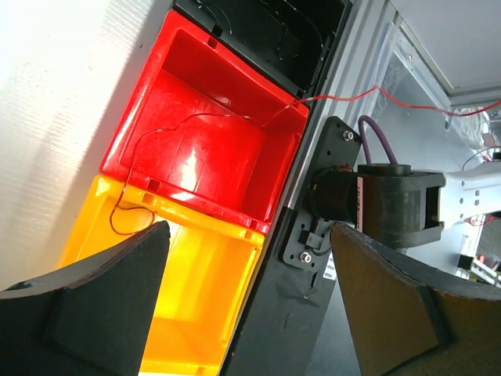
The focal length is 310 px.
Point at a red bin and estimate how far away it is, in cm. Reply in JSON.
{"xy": [223, 166], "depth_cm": 32.1}
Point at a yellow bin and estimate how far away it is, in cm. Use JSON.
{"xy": [213, 254], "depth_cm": 31.9}
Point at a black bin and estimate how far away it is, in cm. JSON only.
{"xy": [287, 38], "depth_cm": 34.7}
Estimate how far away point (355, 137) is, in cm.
42.1
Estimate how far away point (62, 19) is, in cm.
23.3
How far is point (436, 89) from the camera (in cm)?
55.2
